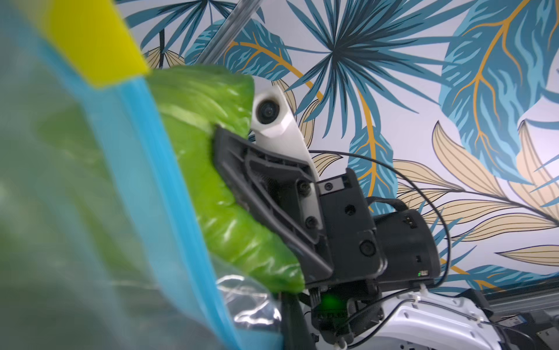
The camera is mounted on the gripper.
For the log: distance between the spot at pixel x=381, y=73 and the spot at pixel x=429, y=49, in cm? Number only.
10.5
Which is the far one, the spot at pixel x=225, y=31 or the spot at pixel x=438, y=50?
spot at pixel x=225, y=31
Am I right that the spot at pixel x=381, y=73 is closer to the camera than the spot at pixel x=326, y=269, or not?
Nope
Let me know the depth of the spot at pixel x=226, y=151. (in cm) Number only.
6.0
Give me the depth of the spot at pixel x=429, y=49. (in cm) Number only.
45.9
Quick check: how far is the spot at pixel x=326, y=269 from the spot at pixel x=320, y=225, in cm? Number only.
2.2
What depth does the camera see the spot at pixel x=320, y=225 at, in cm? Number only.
10.7
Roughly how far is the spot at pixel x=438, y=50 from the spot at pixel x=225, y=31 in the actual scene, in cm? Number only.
58.3
